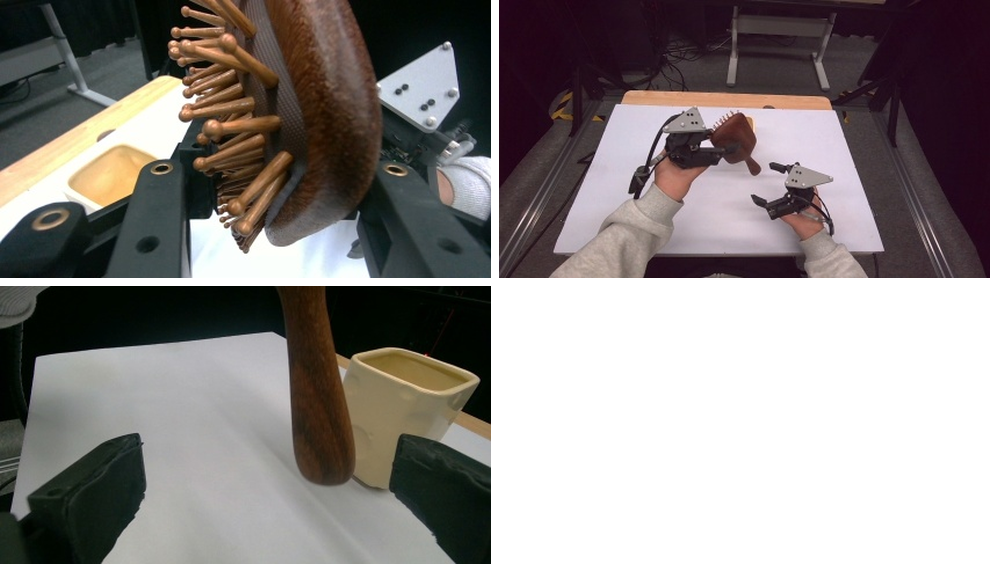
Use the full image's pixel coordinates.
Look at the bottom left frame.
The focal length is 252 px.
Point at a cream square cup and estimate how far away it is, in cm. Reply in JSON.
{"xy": [400, 408], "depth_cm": 18.8}
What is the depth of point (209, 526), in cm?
19.8
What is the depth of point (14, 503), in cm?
20.4
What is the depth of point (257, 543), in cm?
19.0
